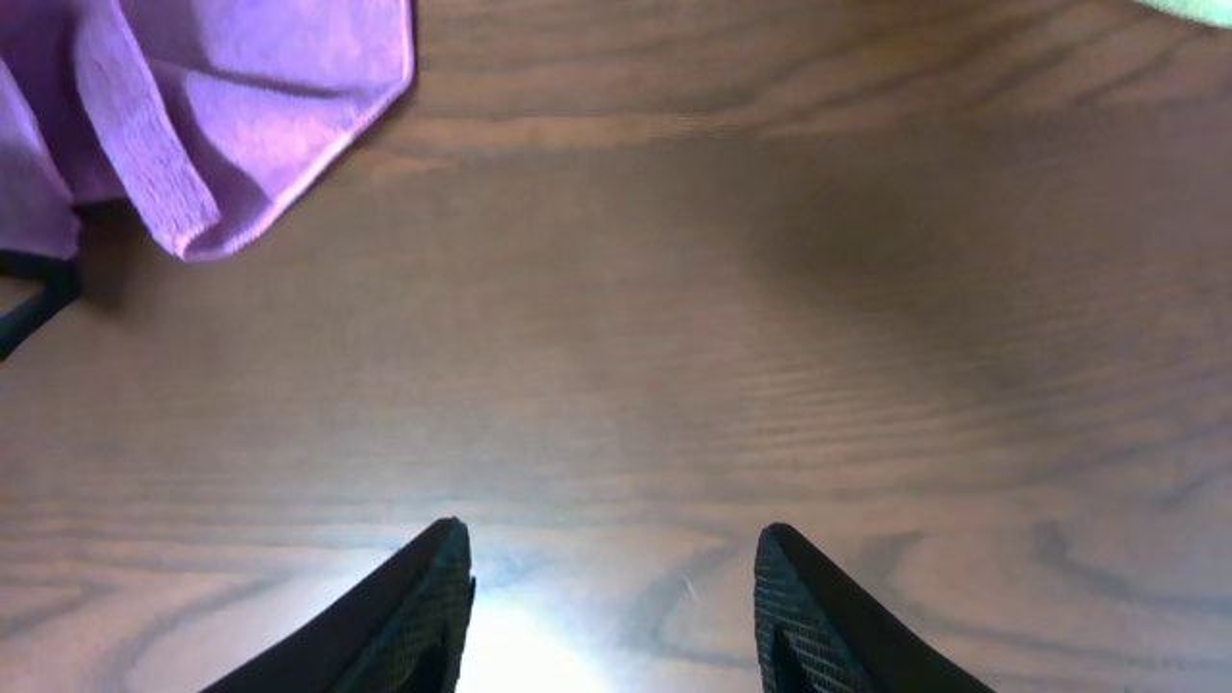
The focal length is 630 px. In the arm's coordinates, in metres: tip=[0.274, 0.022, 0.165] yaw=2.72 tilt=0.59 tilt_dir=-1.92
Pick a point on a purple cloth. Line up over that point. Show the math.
Purple cloth: pixel (185, 104)
Where the gripper would land: (632, 491)
Gap right in the picture ~ -0.203 m
Gap up in the picture ~ 0.171 m
Picture right, in the arm's axes = (cos(yaw), sin(yaw)) = (cos(2.72), sin(2.72)) = (-0.912, 0.409)
Picture up, in the arm's axes = (-sin(yaw), cos(yaw)) = (-0.409, -0.912)
Move = gap right * picture right + gap up * picture up = -0.203 * (-0.912, 0.409) + 0.171 * (-0.409, -0.912) = (0.115, -0.239) m
Target = tip + move = (0.274, 0.022) + (0.115, -0.239) = (0.389, -0.217) m
Length of the move = sqrt(0.115**2 + (-0.239)**2) = 0.265 m
Lined up already (within 0.02 m)? 0.265 >= 0.02, so no
